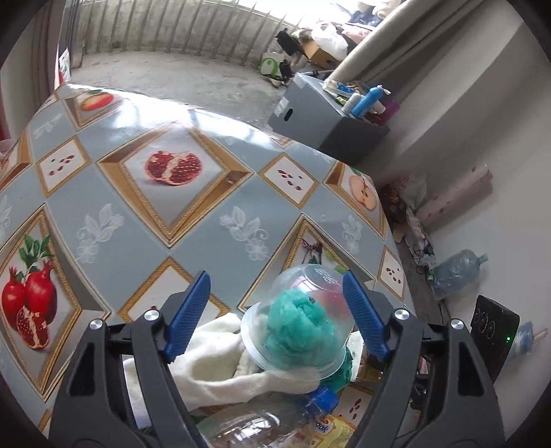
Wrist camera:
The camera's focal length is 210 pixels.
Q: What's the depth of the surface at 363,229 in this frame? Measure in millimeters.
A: 296 millimeters.
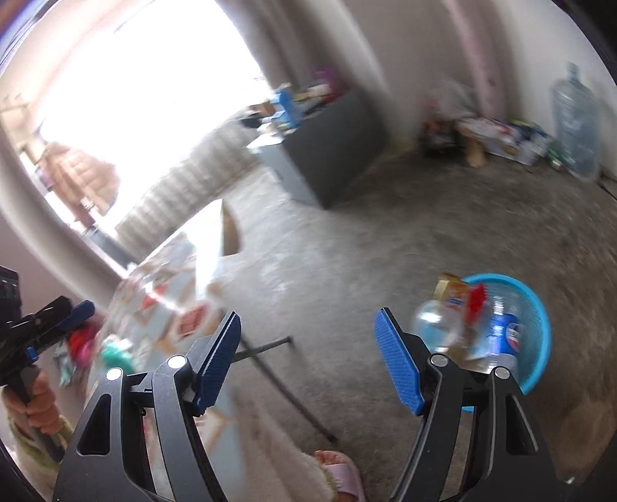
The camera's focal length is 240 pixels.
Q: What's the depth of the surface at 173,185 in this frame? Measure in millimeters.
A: 2161 millimeters.
